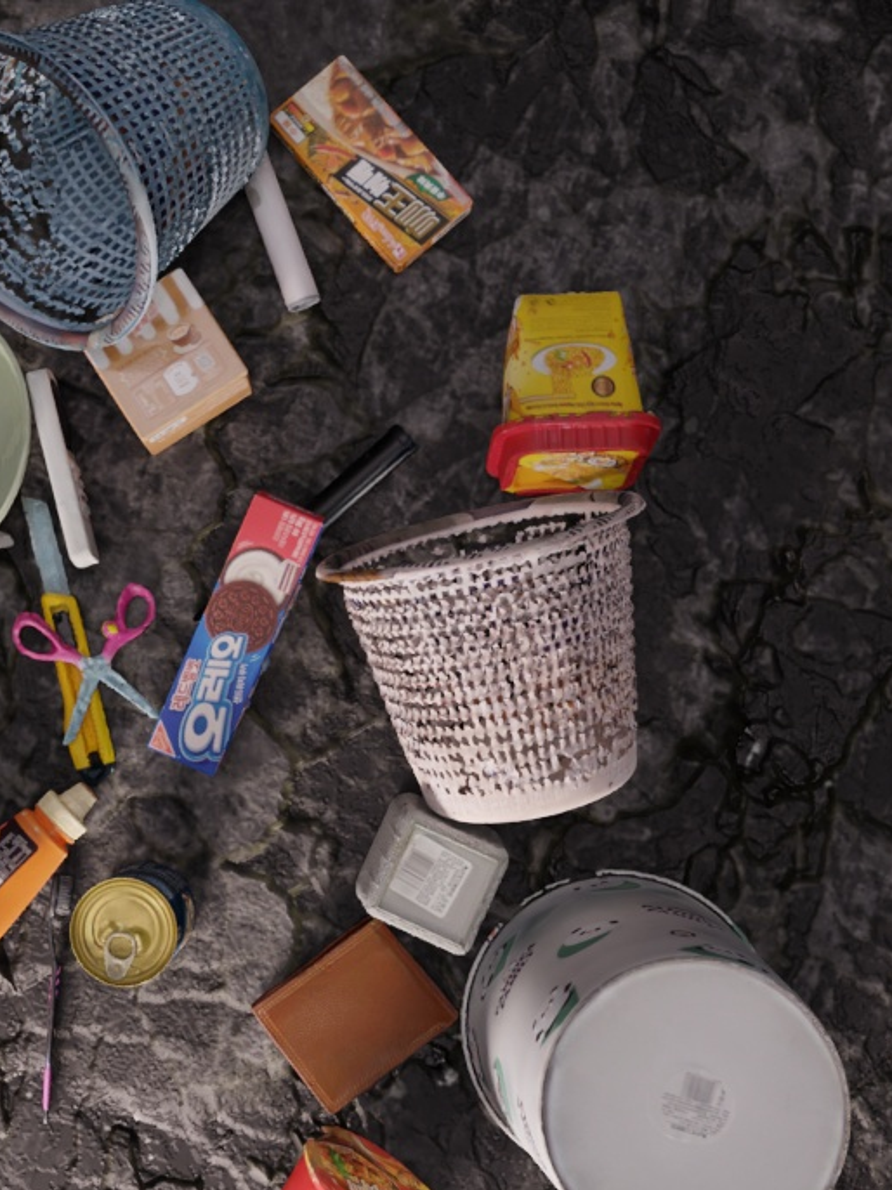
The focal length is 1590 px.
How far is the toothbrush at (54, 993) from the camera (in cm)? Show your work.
Opposite edges: (65, 872), (41, 1112)
Real span across the view ≈ 18.3 cm
Span in the image = √((65 - 41)² + (1112 - 872)²) = 241 px
Distance = focal length × real span / span in the image = 1590 × 18.3 / 241 = 120.7 cm
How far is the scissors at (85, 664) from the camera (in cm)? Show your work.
Opposite edges: (13, 641), (156, 603)
Real span across the view ≈ 11.2 cm
Span in the image = √((156 - 13)² + (641 - 603)²) = 148 px
Distance = focal length × real span / span in the image = 1590 × 11.2 / 148 = 120.3 cm
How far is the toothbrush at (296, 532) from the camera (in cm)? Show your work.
Opposite edges: (403, 427), (244, 642)
Real span across the view ≈ 20.1 cm
Span in the image = √((403 - 244)² + (642 - 427)²) = 267 px
Distance = focal length × real span / span in the image = 1590 × 20.1 / 267 = 119.7 cm
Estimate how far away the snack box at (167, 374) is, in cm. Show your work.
Opposite edges: (158, 281), (238, 403)
Real span across the view ≈ 10.9 cm
Span in the image = √((238 - 158)² + (403 - 281)²) = 146 px
Distance = focal length × real span / span in the image = 1590 × 10.9 / 146 = 118.7 cm
